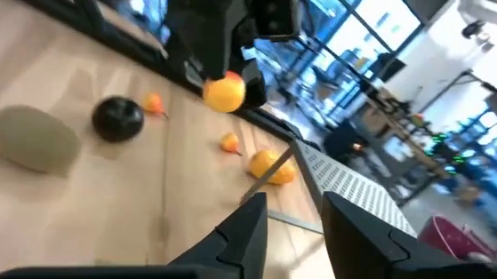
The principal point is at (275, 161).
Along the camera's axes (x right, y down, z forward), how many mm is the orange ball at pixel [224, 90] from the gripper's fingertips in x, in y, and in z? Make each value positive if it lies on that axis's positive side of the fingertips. (-47, -69, 105)
